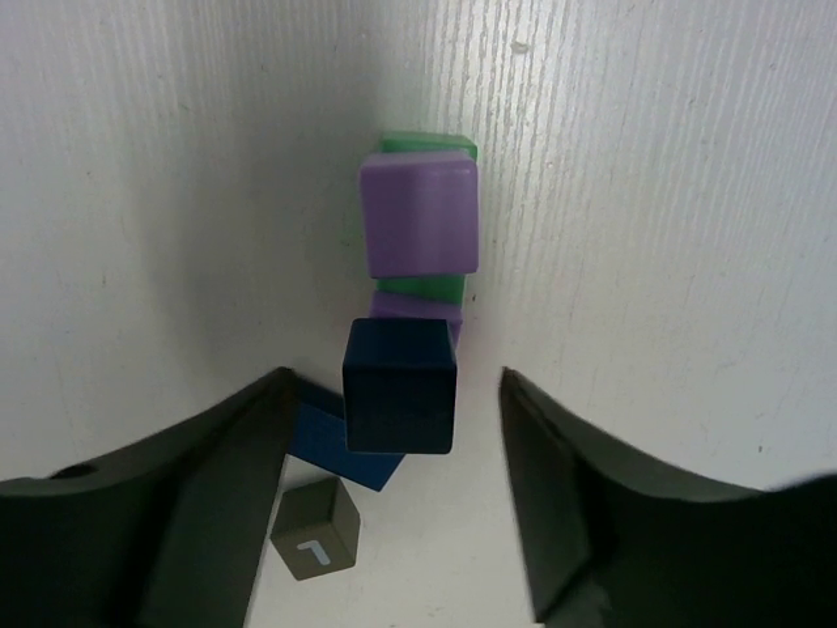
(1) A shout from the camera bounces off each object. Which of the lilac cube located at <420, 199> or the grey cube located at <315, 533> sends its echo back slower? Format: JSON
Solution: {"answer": "the grey cube"}
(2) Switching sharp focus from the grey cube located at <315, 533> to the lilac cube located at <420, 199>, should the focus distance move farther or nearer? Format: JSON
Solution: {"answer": "nearer"}
